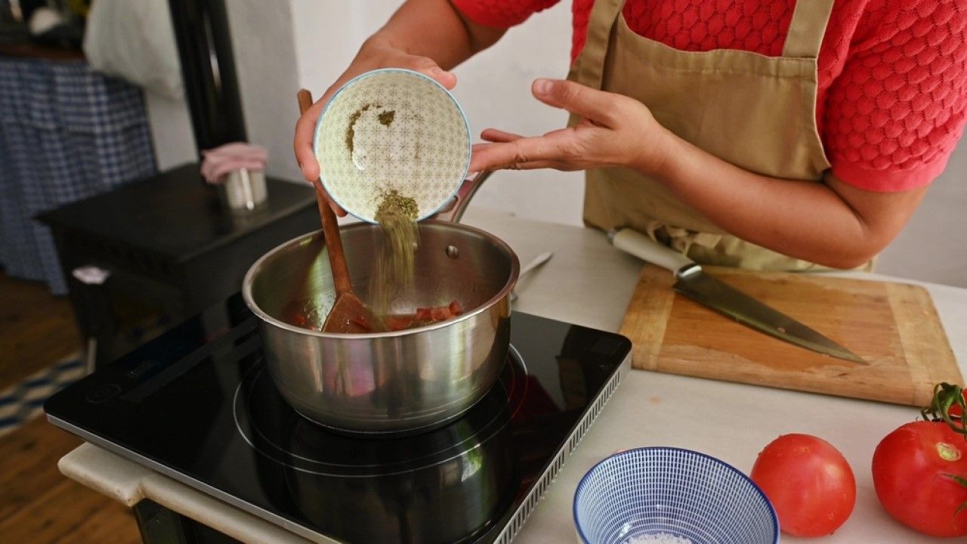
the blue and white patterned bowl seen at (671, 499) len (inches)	5.0
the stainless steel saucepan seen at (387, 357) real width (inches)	6.7
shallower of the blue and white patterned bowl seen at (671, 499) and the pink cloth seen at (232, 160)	blue and white patterned bowl
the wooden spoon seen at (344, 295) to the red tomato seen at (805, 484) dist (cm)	35.4
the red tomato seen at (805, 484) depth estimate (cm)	62.9
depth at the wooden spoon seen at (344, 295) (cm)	75.9
